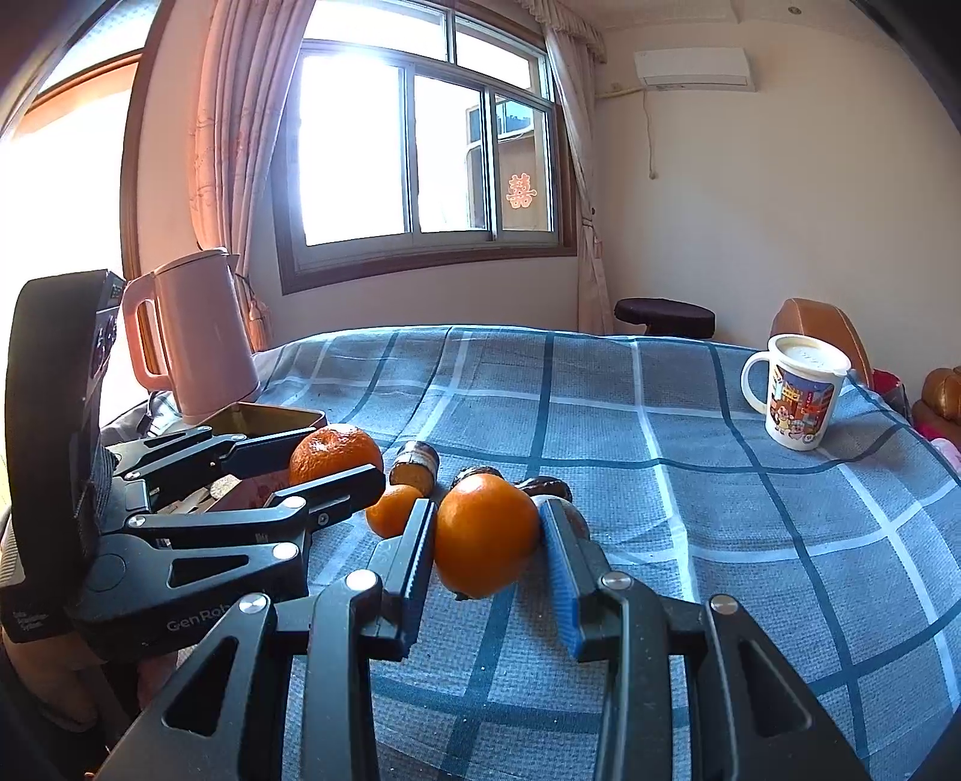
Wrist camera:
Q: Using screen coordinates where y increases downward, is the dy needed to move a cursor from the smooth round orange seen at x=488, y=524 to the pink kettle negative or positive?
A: negative
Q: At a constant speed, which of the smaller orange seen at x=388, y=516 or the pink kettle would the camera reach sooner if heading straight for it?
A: the smaller orange
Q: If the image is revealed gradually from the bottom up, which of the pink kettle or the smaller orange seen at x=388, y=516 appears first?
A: the smaller orange
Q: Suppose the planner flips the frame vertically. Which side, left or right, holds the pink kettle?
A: left
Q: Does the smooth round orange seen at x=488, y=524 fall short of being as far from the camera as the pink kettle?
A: yes
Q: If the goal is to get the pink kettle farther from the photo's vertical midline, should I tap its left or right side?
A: right
